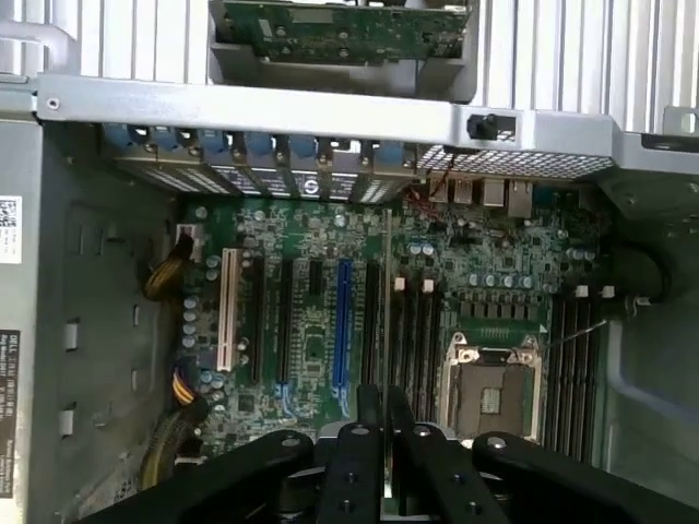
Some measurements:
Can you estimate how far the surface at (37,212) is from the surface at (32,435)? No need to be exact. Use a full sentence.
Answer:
Measured point to point, the surface at (32,435) and the surface at (37,212) are 3in apart.
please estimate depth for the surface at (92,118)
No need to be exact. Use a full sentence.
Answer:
Seen from the camera, the surface at (92,118) lies at a depth of 6in.
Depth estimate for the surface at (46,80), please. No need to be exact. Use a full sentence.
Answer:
The surface at (46,80) lies at roughly 6in from the camera.
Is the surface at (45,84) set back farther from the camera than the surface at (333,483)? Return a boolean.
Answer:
true
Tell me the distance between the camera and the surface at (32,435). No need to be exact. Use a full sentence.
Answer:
The surface at (32,435) lies at roughly 7in from the camera.
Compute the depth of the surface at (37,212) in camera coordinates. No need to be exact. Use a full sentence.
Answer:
Relative to the camera, the surface at (37,212) sits at a depth of 6in.
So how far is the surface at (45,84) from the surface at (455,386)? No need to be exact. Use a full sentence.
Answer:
Going straight from the surface at (45,84) to the surface at (455,386) covers 12in.
